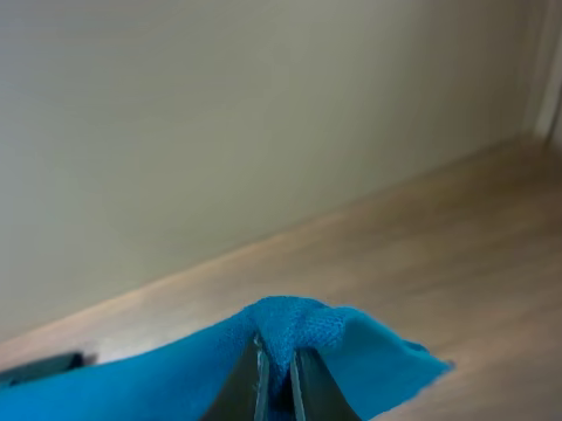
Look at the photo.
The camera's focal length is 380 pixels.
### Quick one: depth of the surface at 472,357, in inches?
21.8

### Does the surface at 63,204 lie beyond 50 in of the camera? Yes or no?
no

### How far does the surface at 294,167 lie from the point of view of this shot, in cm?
70.6

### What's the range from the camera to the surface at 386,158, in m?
0.741

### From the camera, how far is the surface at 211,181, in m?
0.685

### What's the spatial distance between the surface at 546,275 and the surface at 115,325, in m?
0.828

